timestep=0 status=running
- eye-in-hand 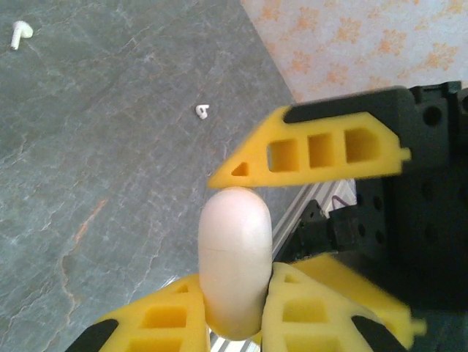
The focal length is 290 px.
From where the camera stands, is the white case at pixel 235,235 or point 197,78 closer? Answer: white case at pixel 235,235
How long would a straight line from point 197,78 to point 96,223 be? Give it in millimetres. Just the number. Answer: 288
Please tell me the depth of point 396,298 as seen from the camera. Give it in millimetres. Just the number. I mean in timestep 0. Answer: 96
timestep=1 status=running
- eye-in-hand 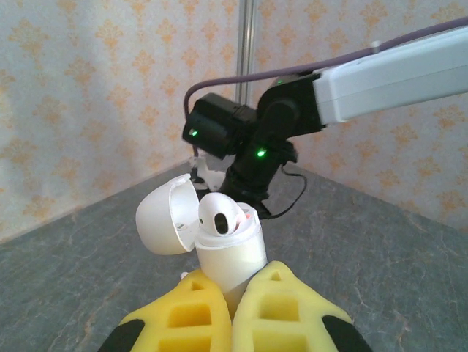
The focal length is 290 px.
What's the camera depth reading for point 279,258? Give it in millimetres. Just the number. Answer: 539
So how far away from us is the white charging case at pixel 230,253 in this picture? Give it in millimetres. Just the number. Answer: 79
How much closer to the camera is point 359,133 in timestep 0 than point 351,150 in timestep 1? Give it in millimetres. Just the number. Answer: 692
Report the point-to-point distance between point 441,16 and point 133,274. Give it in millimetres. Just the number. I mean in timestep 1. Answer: 763
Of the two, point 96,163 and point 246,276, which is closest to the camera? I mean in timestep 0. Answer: point 246,276
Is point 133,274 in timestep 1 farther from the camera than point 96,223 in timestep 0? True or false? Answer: true
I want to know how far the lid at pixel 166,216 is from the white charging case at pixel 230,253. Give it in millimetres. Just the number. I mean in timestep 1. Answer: 20
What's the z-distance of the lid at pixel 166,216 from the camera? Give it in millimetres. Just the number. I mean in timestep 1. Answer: 80
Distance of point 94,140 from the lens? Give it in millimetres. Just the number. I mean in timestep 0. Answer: 324
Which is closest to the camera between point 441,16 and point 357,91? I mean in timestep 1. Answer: point 357,91
